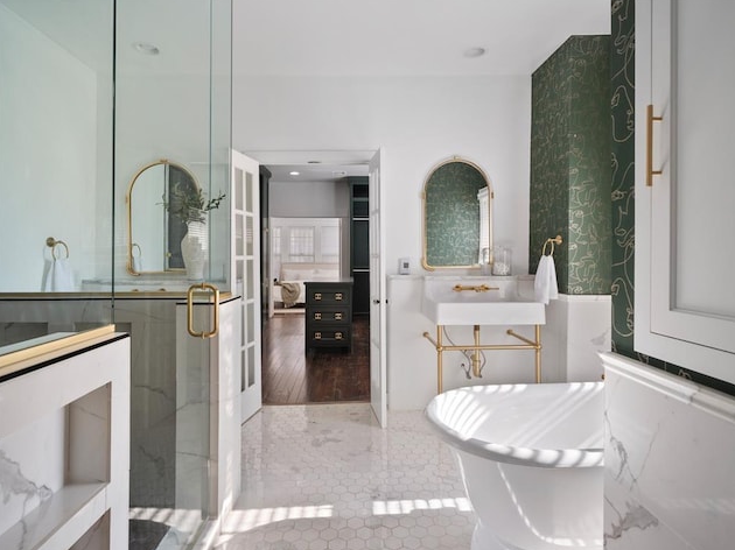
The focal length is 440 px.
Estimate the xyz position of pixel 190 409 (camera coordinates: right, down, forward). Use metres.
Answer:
(-0.66, 0.50, 1.63)

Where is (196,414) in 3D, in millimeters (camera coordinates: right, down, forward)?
(-652, 532, 1670)

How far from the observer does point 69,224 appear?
88cm

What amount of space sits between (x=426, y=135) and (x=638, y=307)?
2.58 metres

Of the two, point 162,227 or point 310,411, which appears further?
point 310,411

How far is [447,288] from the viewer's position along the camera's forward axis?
326 centimetres

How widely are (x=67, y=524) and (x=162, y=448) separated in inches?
23.7

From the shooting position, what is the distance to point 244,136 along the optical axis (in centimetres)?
334

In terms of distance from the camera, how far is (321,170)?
6.84 meters

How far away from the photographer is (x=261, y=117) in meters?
3.33

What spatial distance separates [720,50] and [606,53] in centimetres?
244

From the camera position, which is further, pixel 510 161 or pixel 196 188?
pixel 510 161

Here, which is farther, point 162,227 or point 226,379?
point 226,379

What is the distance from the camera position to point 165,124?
4.60 ft

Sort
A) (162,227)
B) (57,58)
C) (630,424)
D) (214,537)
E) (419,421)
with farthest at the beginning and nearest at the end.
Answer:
(419,421) > (214,537) > (162,227) > (630,424) > (57,58)

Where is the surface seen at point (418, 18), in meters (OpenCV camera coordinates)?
(0.30, -1.51, 2.56)

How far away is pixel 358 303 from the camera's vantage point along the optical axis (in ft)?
24.8

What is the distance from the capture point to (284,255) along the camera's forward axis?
8.61m

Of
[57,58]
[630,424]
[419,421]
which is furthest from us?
[419,421]

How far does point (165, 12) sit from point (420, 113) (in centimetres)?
224

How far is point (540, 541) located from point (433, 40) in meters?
2.78

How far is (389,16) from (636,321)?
2264 mm

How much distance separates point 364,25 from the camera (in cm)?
263
